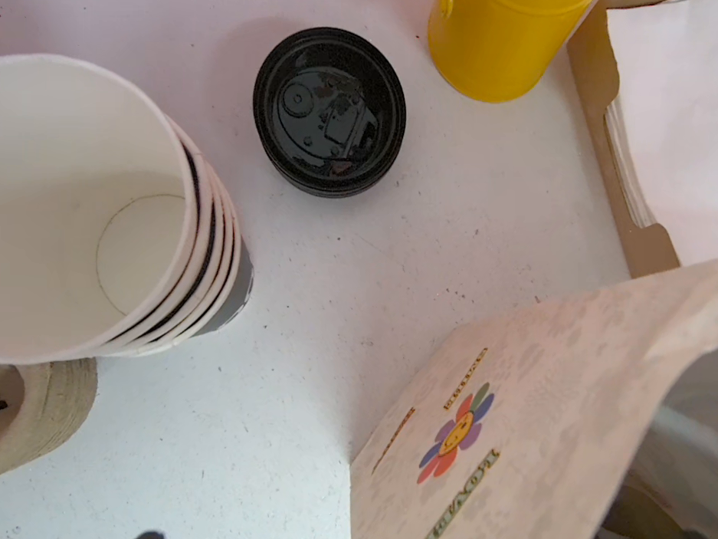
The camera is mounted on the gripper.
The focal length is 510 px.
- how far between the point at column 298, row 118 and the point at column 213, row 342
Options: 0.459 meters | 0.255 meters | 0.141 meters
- 0.141 meters
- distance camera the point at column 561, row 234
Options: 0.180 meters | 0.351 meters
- 0.351 meters
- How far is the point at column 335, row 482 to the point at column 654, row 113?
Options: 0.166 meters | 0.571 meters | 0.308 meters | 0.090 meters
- 0.308 meters
